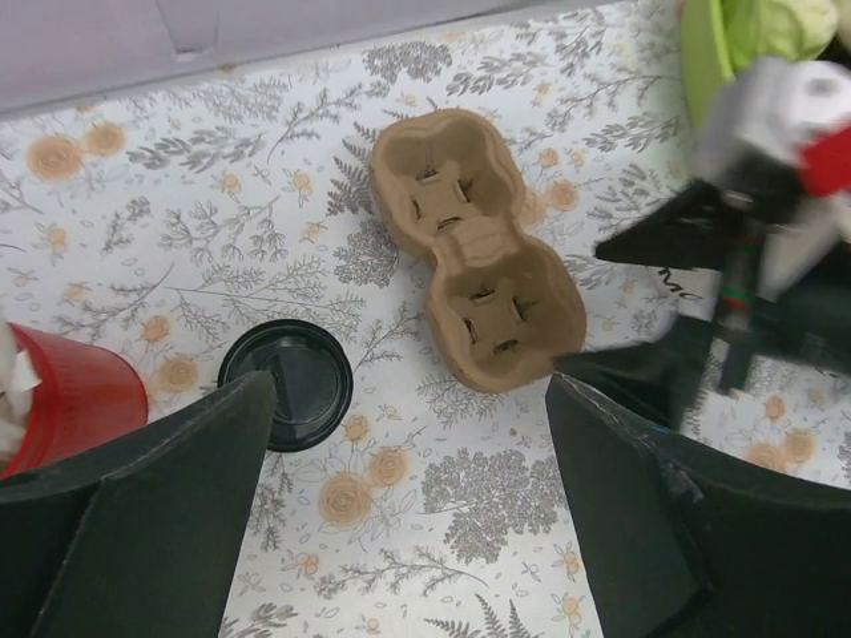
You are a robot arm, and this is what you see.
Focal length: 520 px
| the black lid at pixel column 306, row 359 left or right of hand | left |
| TCP to the black lid at pixel column 306, row 359 along tool axis (cm) | 14.3 |
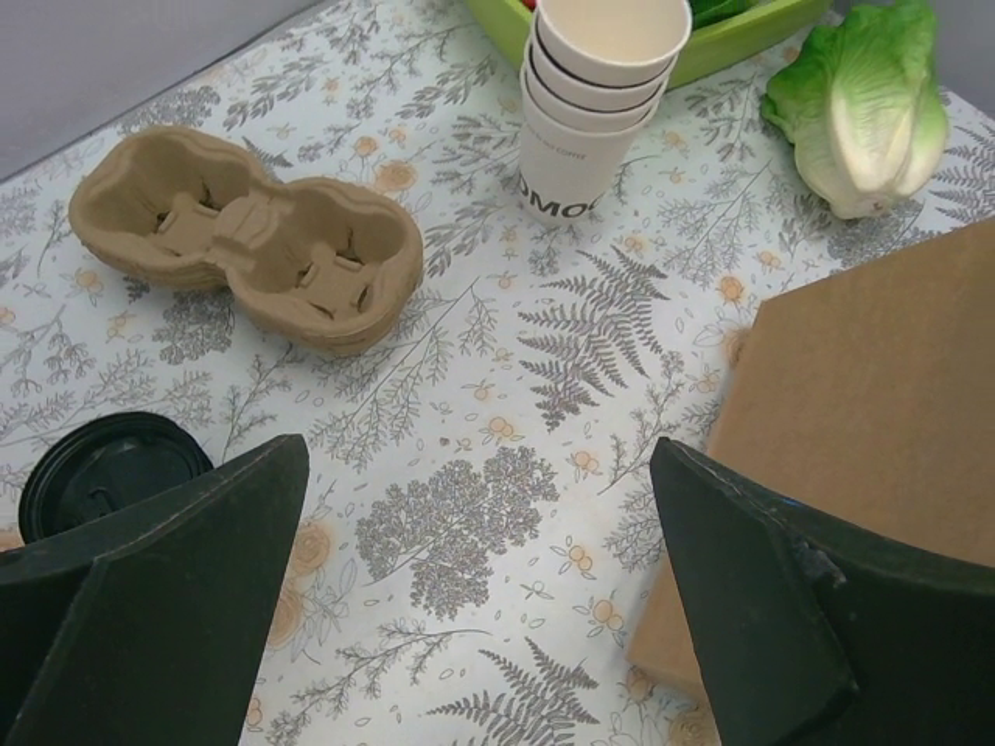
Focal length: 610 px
| the black lid at pixel column 129, row 457 left or right of hand | left |
| TCP to the black lid at pixel column 129, row 457 along tool axis (cm) | 10.4 |
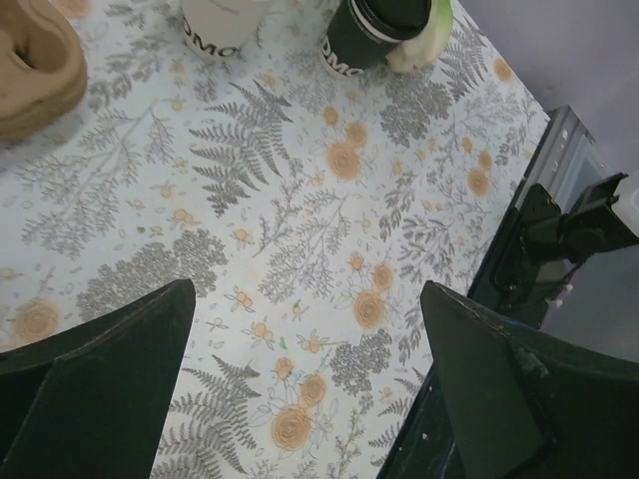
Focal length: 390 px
| the cup at pixel column 218, row 25 left or right of hand | left |
| TCP to the cup at pixel column 218, row 25 along tool axis (cm) | 28.6 |
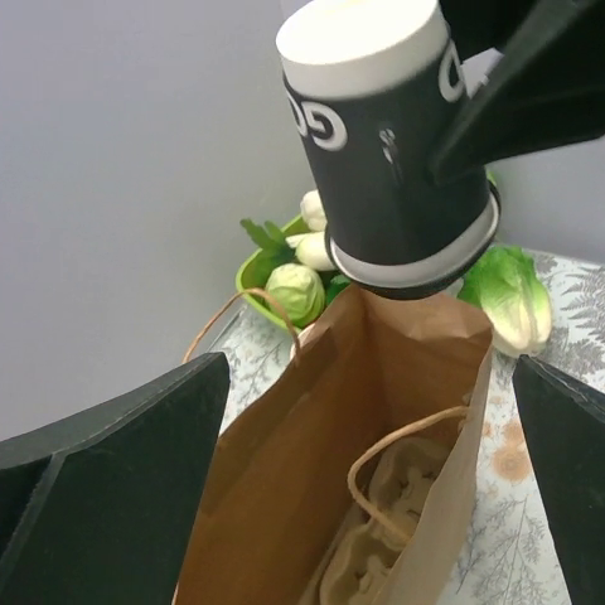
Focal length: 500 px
| TCP to the bag at pixel column 383, row 371 along tool axis (cm) | 18.1 |
